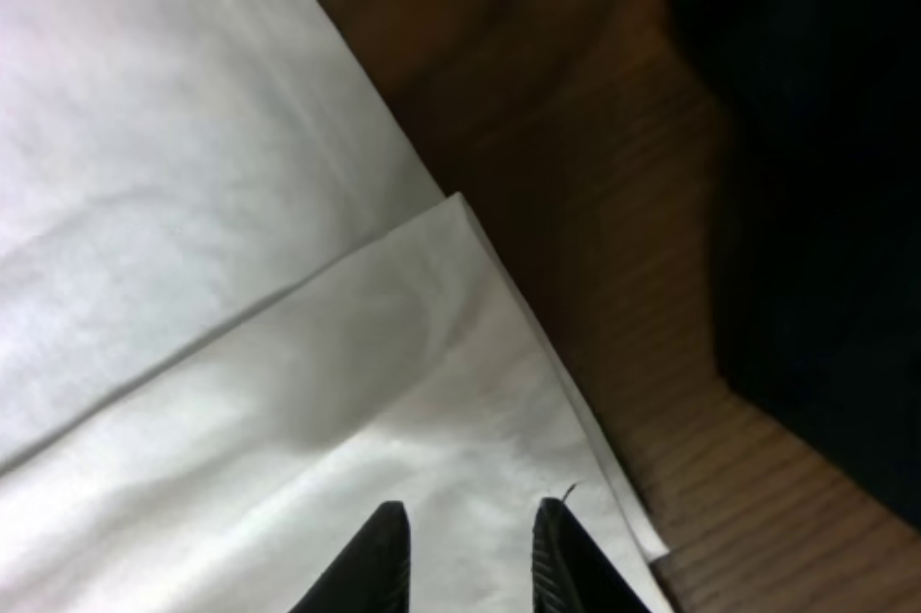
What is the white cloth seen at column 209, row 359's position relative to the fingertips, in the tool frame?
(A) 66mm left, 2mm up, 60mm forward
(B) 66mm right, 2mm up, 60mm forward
(A) 66mm left, 2mm up, 60mm forward
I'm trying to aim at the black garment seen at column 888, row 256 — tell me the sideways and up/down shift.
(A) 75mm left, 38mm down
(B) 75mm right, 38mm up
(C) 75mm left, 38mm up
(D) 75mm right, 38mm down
(B) 75mm right, 38mm up
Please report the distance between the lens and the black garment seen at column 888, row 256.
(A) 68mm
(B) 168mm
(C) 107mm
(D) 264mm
(C) 107mm
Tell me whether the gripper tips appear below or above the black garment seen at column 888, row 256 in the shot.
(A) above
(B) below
(B) below
